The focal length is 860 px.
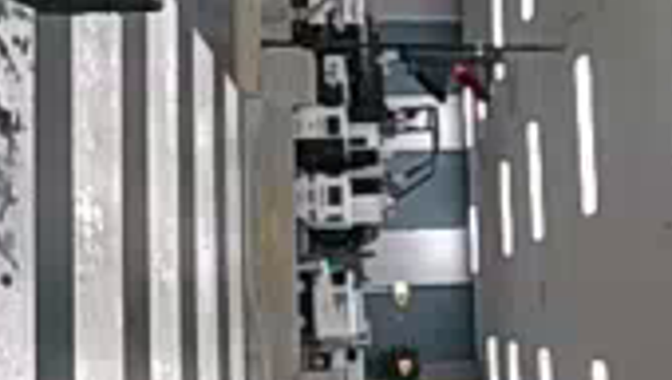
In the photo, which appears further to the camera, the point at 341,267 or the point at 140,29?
the point at 341,267

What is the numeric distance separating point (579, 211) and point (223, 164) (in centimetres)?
306.1

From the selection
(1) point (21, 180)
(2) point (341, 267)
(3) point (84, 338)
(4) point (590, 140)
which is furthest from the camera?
(2) point (341, 267)

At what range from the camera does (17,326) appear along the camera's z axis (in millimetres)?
2697

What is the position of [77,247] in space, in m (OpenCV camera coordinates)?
(-0.896, 0.209, 3.216)

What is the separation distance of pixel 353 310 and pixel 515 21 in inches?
149.02

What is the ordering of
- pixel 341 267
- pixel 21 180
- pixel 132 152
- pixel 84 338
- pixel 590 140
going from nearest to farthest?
pixel 21 180 < pixel 84 338 < pixel 132 152 < pixel 590 140 < pixel 341 267

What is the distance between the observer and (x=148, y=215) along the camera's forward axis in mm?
4147

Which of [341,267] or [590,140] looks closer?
[590,140]

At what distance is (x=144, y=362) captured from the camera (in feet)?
12.910

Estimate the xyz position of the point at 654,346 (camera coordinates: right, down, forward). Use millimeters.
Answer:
(1948, 957, 5003)

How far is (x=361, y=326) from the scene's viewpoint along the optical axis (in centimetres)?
999.1

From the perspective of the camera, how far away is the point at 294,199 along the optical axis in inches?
335.48

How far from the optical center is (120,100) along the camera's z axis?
3787mm

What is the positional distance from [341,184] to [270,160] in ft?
6.939

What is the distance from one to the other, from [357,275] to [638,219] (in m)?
5.049

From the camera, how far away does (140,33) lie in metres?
4.151

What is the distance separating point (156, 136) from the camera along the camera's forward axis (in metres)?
4.316

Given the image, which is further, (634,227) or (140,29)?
(634,227)

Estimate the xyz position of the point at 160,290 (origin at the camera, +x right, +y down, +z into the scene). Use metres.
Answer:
(-0.823, 0.490, 4.289)

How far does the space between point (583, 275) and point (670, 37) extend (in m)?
2.878

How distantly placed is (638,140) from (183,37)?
283.3cm

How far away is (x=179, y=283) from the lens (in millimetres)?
4640
